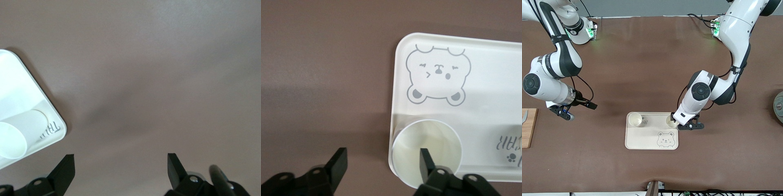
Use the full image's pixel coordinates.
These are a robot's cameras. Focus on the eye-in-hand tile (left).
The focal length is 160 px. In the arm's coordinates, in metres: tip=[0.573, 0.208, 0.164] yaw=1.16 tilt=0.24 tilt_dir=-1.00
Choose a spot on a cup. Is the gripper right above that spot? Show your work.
Cup: at (17, 135)
Spot straight below the gripper: (136, 102)
Error right in the picture ≈ -0.227 m
Error up in the picture ≈ -0.052 m
Picture right, in the arm's axes = (cos(yaw), sin(yaw)) = (cos(1.16), sin(1.16)) = (0.399, 0.917)
Picture up, in the arm's axes = (-sin(yaw), cos(yaw)) = (-0.917, 0.399)
Move = error right × picture right + error up × picture up = -0.227 × (0.399, 0.917) + (-0.052) × (-0.917, 0.399) = (-0.043, -0.229) m
Target = tip + move = (0.573, 0.208) + (-0.043, -0.229) = (0.530, -0.021) m
Distance to move = √((-0.043)² + (-0.229)²) = 0.233 m
Lined up (within 0.02 m)? 0.233 ≥ 0.02, so no
